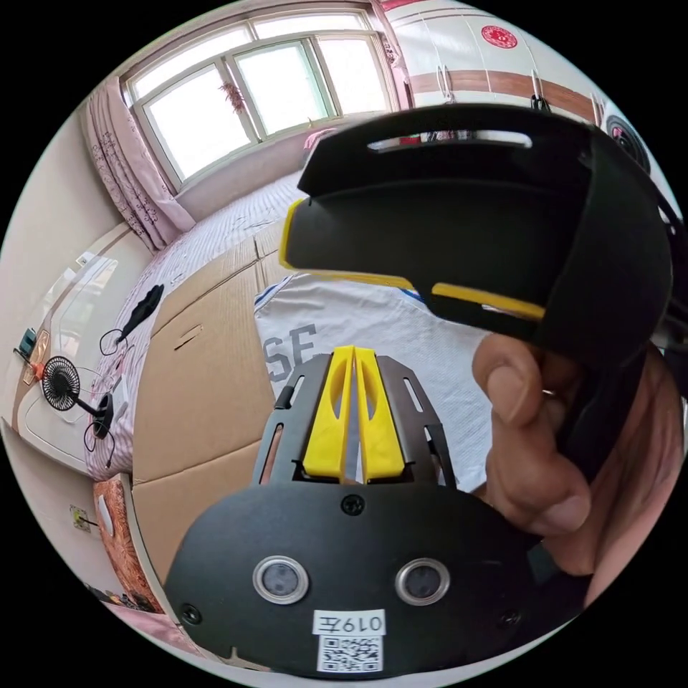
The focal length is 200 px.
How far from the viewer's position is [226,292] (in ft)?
1.97

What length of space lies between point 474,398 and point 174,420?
0.66 meters

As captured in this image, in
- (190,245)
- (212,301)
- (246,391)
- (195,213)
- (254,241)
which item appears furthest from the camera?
(195,213)

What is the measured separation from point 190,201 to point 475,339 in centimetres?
295.3

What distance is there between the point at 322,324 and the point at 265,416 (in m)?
0.21

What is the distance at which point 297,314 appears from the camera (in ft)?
1.40

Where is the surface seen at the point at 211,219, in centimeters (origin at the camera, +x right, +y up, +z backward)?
(-139.6, 134.5, -154.7)

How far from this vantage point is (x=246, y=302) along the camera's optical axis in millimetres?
540

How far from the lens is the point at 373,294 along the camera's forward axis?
40.7cm

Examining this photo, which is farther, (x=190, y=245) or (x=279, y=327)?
(x=190, y=245)

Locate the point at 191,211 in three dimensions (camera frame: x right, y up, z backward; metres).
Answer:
(-1.841, 1.637, -1.619)

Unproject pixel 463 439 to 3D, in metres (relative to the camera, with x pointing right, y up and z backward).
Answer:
(0.169, -0.130, -0.246)

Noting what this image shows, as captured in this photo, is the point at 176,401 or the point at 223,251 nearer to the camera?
the point at 176,401

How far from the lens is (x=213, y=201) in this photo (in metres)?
1.69

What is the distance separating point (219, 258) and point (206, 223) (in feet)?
4.58

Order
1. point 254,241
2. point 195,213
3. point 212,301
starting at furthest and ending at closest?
point 195,213 > point 254,241 > point 212,301

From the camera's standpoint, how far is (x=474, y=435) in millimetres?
243

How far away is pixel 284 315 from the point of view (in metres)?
0.43

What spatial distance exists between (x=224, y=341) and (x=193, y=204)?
2503 millimetres

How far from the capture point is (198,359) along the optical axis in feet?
1.54

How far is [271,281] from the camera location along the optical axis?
564mm

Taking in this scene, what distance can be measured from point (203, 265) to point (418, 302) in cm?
113.3
